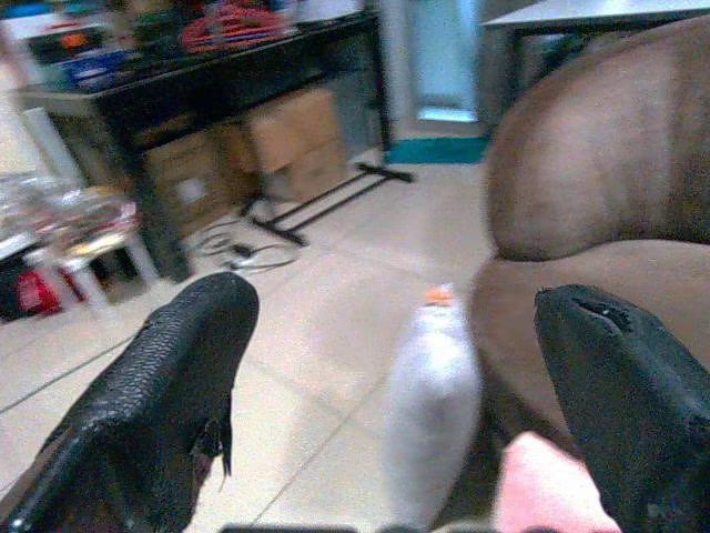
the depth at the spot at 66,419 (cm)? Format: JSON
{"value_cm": 6.3}
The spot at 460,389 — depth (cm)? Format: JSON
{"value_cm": 65.0}
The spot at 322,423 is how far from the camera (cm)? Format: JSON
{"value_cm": 104.3}
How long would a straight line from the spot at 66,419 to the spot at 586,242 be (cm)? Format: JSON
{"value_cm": 91.1}
